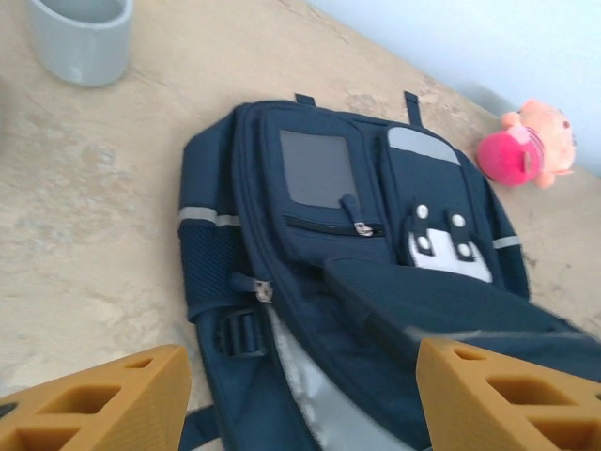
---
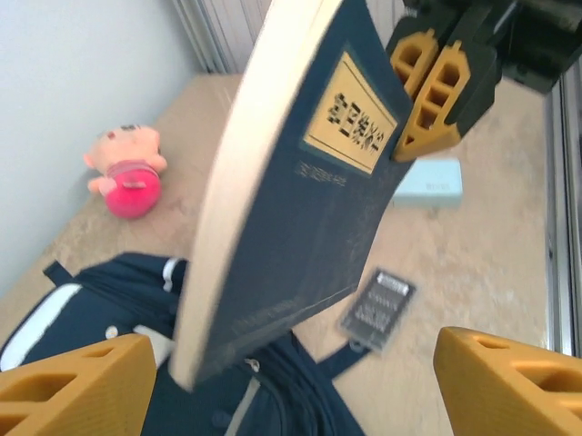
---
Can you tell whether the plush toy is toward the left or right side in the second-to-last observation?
right
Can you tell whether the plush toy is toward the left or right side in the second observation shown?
left
